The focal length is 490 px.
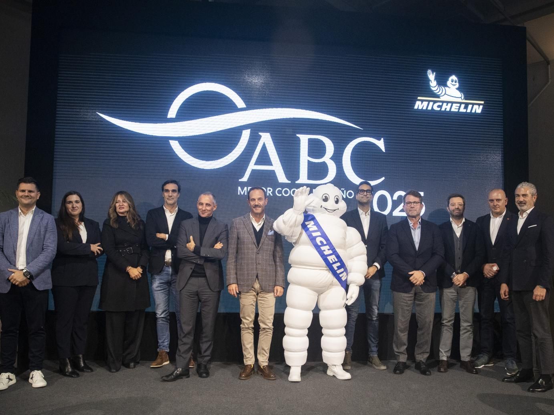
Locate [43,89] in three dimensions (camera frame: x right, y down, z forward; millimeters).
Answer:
(-2540, -1287, 5321)

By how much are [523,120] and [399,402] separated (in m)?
3.93

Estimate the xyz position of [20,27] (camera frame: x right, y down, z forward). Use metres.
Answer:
(-3.01, -2.11, 5.75)

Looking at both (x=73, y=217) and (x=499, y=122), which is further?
(x=499, y=122)

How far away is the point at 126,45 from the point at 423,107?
11.6ft

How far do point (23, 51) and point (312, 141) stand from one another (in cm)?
356

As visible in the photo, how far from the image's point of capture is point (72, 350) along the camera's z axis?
4662 millimetres

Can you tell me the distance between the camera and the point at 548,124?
6315mm

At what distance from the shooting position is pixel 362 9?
25.3ft

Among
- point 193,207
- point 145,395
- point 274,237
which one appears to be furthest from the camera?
point 193,207

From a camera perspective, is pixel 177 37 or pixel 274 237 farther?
pixel 177 37

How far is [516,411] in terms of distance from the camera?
3652mm

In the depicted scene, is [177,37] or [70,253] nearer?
[70,253]

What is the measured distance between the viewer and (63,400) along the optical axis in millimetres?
3718

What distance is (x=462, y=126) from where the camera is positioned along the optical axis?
5.99m

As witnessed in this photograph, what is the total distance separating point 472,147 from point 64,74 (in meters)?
4.83

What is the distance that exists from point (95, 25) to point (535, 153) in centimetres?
565

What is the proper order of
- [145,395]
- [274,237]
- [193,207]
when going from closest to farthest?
[145,395]
[274,237]
[193,207]

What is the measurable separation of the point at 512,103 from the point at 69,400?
5.71 m

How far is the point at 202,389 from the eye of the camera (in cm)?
407

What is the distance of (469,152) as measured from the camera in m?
5.96

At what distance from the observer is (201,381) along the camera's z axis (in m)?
4.29

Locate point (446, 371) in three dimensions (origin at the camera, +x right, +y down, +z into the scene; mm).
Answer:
(1653, 1605, 4786)
